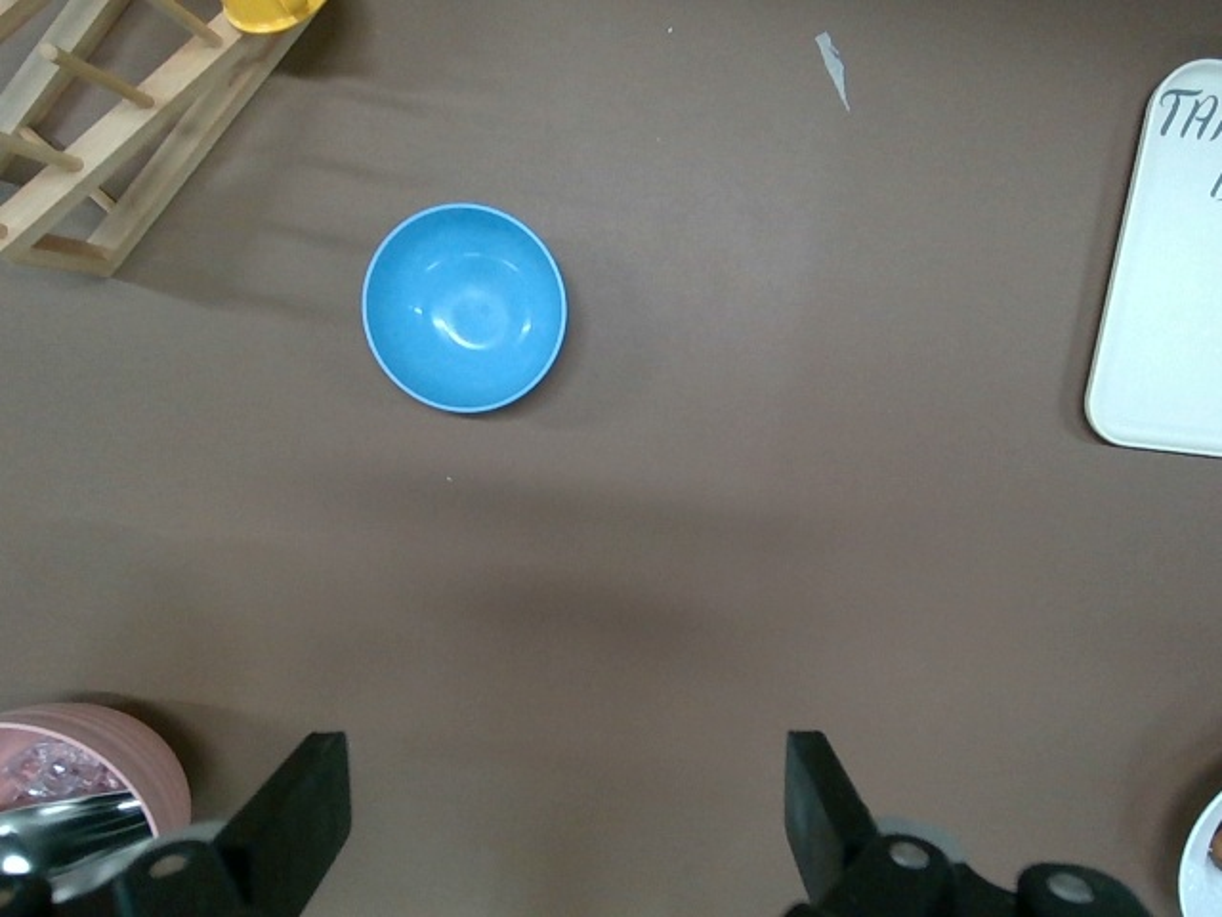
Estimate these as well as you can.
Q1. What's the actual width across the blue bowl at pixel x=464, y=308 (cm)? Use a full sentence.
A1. The physical width of the blue bowl at pixel x=464, y=308 comes out to 14 centimeters.

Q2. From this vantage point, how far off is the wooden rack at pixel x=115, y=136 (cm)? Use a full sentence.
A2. The wooden rack at pixel x=115, y=136 appears at a camera distance of 45 centimeters.

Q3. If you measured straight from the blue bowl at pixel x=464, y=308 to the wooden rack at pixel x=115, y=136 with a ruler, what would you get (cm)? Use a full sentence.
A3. The direct distance between the blue bowl at pixel x=464, y=308 and the wooden rack at pixel x=115, y=136 works out to 23 centimeters.

